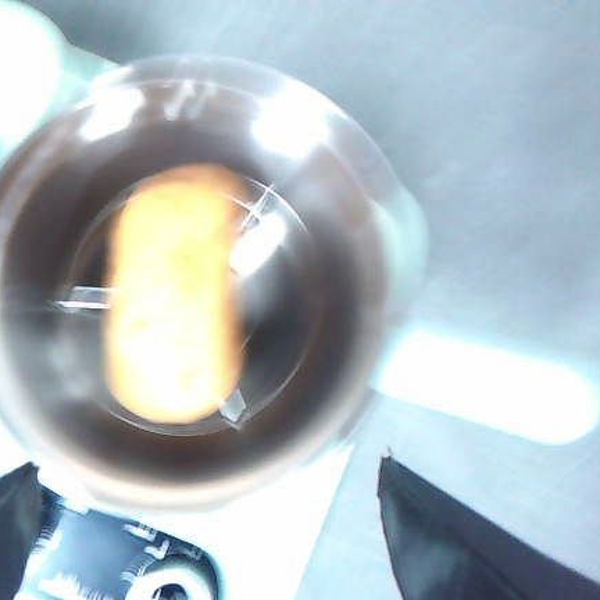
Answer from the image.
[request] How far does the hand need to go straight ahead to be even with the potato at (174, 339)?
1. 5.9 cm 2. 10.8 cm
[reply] 2
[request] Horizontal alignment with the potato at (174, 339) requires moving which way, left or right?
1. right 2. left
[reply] 2
